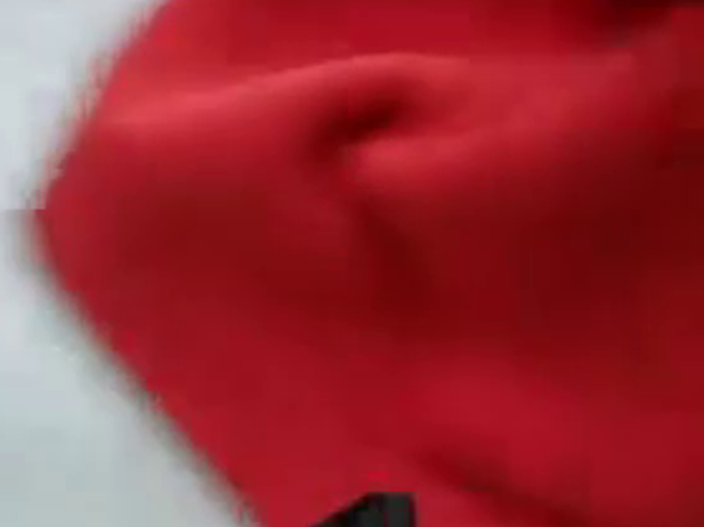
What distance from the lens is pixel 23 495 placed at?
18.5 cm

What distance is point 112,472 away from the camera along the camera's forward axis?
182 millimetres

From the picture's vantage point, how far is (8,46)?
7.02 inches

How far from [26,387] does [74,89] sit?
0.152 feet

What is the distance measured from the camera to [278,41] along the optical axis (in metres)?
0.159

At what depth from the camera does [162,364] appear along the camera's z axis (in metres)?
0.171

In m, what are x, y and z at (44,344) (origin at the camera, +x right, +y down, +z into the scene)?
(-0.047, 0.013, 0.182)

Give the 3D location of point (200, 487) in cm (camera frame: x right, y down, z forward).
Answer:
(-2.4, 3.5, 17.9)

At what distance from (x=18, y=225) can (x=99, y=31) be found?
3.2 cm

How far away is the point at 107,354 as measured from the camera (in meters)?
0.179

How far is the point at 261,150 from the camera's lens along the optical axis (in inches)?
5.95

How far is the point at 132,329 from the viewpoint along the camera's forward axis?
0.565 feet

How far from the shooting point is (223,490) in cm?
17.6

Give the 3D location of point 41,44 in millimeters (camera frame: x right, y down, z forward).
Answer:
(-45, -32, 177)
